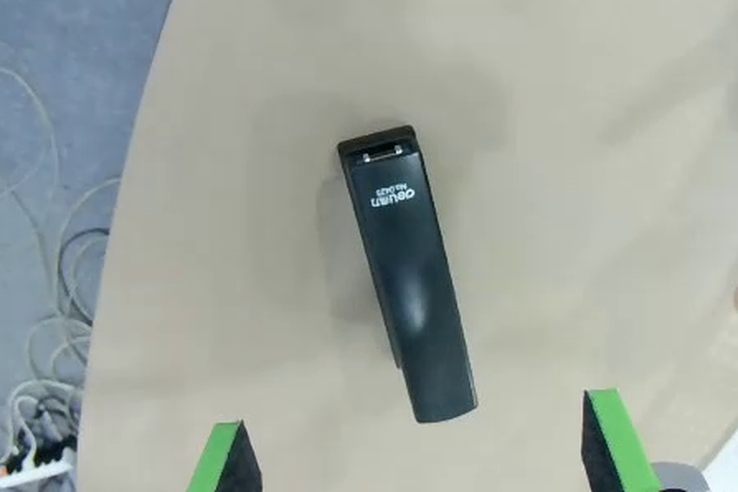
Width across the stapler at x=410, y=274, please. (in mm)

~28 millimetres

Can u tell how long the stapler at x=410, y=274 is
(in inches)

~4.7 inches

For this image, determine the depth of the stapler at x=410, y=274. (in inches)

~8.7 inches

